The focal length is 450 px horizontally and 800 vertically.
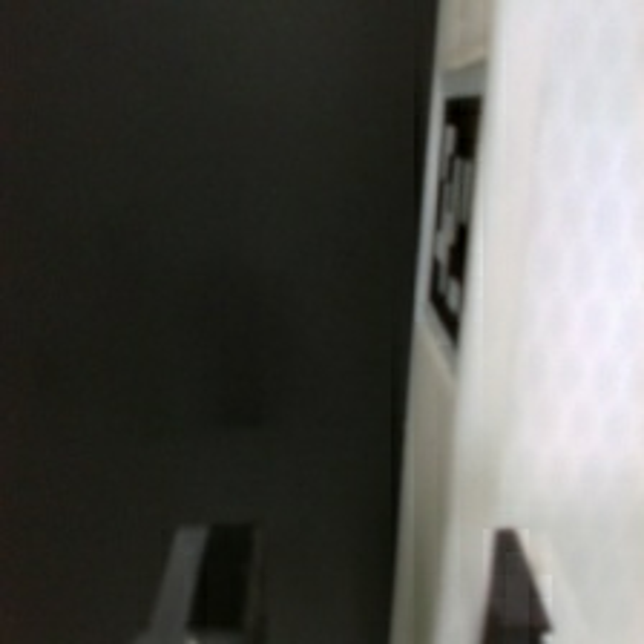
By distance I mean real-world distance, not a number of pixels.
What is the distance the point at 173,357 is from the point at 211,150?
0.03m

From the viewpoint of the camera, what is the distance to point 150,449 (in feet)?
0.32

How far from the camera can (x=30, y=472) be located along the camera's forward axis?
0.319 ft

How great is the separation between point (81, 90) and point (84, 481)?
46 millimetres

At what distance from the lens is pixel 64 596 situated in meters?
0.10

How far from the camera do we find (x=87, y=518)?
0.10 meters

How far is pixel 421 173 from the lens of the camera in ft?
0.29

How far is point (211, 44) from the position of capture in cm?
8.5

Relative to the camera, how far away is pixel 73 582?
10.1 cm

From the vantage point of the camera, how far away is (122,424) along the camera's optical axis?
0.10m

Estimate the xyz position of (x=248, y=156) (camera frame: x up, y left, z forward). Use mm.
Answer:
(18, 15, 88)

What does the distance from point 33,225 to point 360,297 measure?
66mm

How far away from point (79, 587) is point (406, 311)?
80 millimetres

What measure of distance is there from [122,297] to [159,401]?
0.046 ft

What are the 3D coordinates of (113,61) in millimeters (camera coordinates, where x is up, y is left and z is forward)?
(27, 40, 86)

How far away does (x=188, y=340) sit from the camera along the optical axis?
93 mm

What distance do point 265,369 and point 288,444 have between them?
0.034 ft

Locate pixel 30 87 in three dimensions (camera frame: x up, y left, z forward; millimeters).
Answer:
(25, 56, 86)
